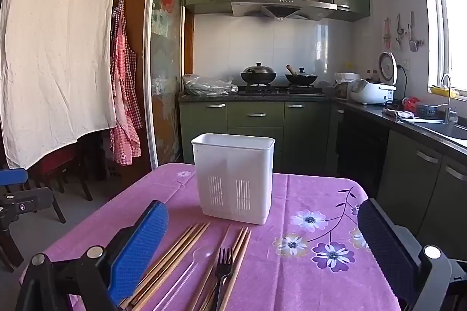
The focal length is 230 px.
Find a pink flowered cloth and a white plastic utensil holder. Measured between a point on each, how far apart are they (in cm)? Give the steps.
Pink flowered cloth: at (299, 304), depth ≈ 24.6 cm
White plastic utensil holder: at (234, 179), depth ≈ 39.9 cm
Offset across the image ≈ 17.6 cm
Depth offset = 39.9 - 24.6 = 15.3 cm
Distance = √(offset across the image² + depth offset²) = √(17.6² + 15.3²) = 23.3 cm
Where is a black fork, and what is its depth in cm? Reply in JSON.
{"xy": [220, 283], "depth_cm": 27.5}
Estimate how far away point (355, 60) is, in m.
2.24
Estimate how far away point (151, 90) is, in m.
1.32
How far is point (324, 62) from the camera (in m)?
2.32
